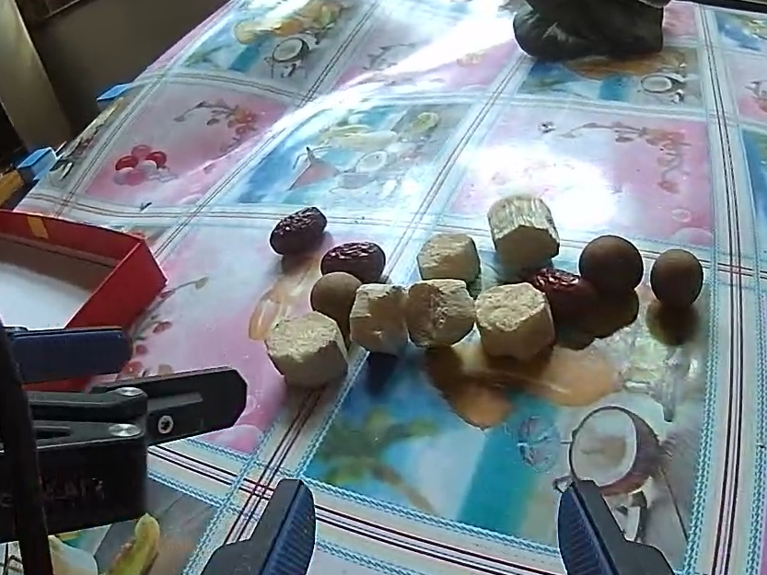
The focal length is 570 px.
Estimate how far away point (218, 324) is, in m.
0.25
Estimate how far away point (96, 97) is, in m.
1.64
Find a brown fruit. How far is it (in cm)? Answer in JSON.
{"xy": [365, 260], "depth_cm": 23.8}
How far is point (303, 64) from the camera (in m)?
0.41
